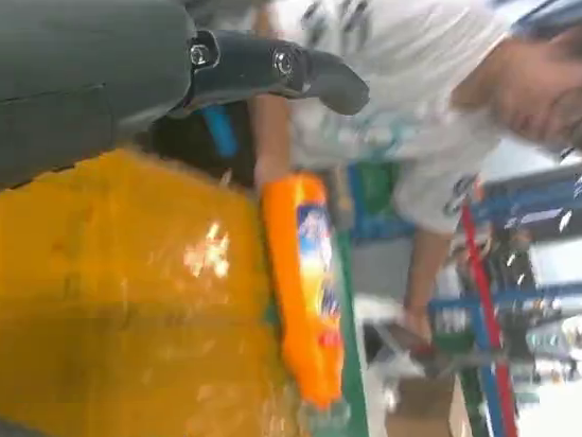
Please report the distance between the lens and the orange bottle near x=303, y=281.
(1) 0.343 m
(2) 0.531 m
(2) 0.531 m

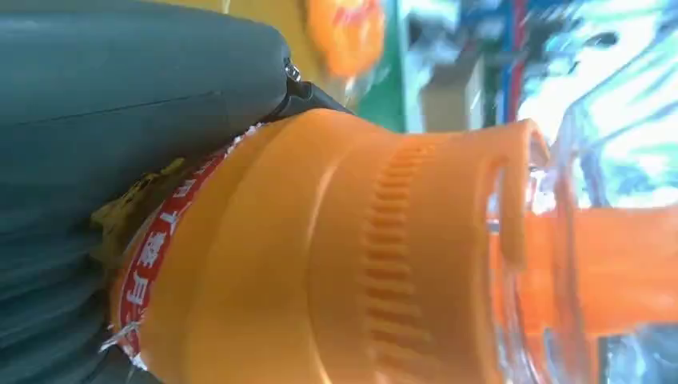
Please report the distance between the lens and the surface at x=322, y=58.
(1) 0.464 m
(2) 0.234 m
(1) 0.464 m

